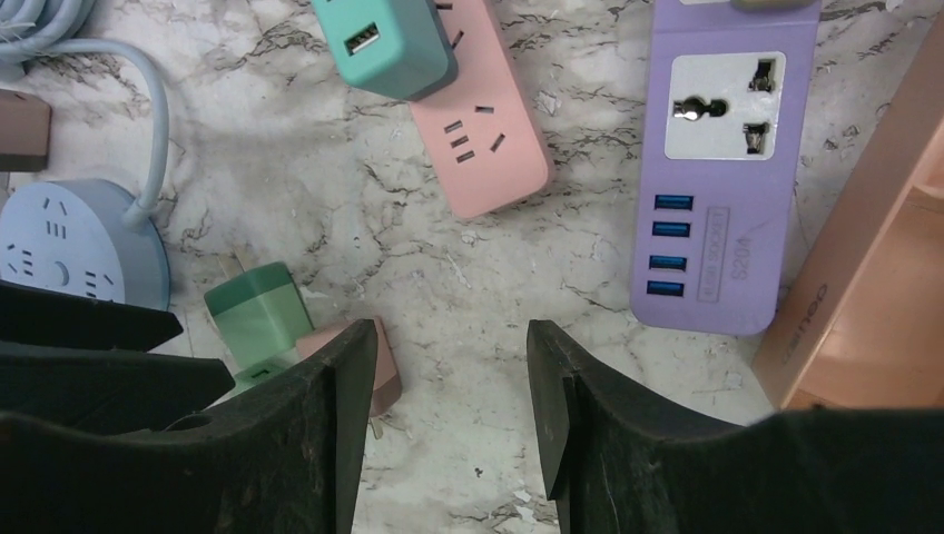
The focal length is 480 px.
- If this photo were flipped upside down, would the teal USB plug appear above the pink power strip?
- no
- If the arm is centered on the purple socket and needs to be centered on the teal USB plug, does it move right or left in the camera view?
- left
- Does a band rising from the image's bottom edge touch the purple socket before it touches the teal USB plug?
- yes
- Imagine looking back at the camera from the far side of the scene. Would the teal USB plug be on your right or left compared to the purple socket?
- right
